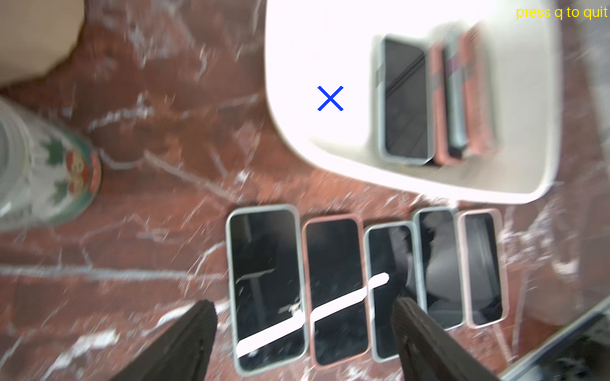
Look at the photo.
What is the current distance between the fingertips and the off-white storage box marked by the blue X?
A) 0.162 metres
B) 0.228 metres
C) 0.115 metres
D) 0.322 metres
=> B
